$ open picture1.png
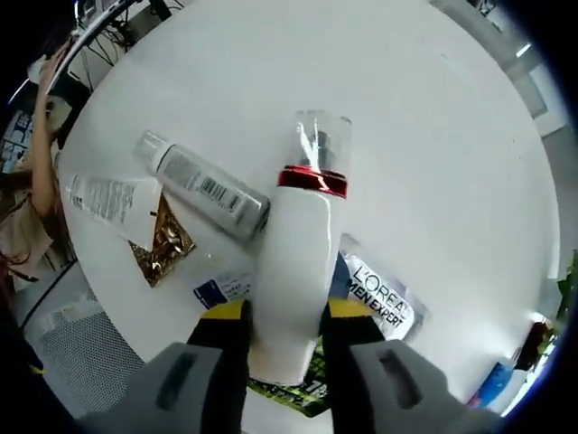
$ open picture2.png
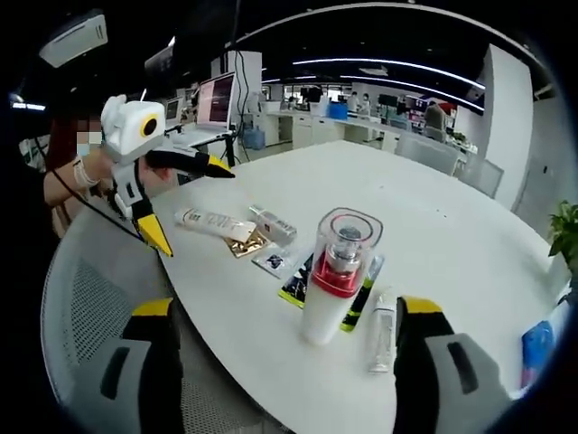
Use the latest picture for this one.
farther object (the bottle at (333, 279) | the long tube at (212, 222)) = The long tube.
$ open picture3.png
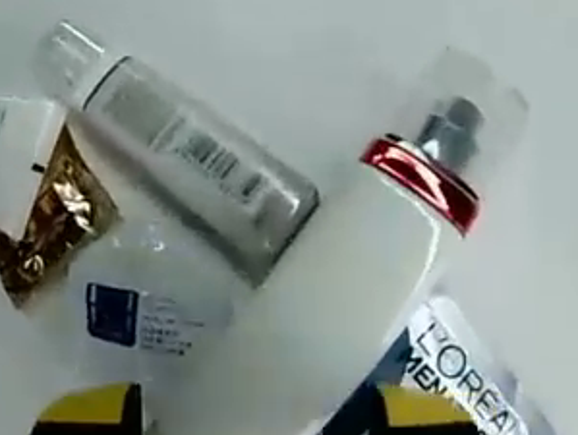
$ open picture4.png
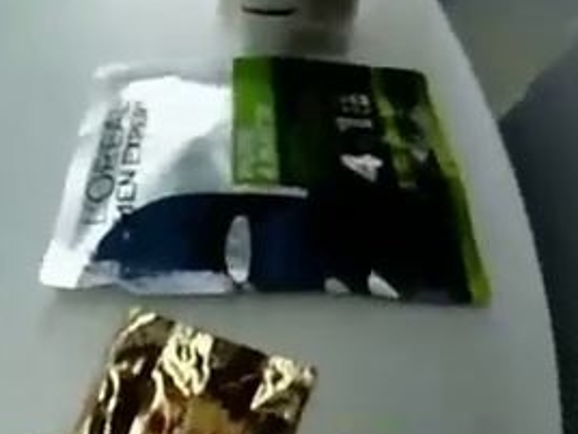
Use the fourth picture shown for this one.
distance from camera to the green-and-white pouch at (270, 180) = 167 millimetres.
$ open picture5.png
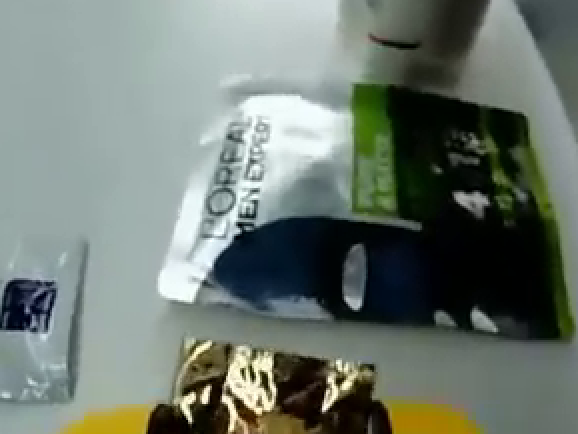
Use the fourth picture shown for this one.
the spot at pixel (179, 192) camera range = 160 millimetres.
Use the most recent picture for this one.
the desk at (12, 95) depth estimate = 195 millimetres.
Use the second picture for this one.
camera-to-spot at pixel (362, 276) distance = 124 millimetres.
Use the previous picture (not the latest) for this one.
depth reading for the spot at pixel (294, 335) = 141 millimetres.
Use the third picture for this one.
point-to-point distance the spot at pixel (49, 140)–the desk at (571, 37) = 235 millimetres.
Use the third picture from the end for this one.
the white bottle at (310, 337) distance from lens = 99 millimetres.
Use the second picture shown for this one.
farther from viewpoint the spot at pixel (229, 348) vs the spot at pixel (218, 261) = The spot at pixel (218, 261).
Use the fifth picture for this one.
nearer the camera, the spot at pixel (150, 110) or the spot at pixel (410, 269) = The spot at pixel (410, 269).
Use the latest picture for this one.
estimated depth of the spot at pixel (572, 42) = 248 millimetres.
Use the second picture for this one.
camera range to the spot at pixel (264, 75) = 4723 millimetres.
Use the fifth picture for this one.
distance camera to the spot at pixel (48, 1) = 253 millimetres.
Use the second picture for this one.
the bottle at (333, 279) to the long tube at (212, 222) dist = 296 millimetres.
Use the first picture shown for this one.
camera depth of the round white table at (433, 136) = 126 millimetres.
